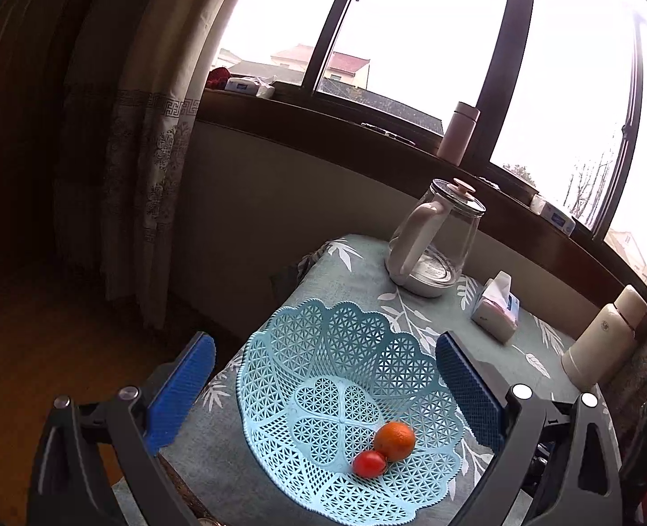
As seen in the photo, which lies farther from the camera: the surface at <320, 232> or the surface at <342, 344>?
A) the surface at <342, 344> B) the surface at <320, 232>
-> B
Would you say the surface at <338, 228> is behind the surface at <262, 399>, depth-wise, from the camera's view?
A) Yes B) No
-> A
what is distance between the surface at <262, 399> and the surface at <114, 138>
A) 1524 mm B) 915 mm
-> B
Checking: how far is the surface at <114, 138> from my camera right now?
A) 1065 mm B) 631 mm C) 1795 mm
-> B
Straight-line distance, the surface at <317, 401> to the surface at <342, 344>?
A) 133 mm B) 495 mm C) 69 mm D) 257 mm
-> C
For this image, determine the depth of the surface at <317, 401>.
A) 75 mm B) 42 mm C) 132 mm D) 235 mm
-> D
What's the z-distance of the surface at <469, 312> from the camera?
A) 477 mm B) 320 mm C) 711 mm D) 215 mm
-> A
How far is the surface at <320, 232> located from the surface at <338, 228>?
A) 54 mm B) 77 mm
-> A
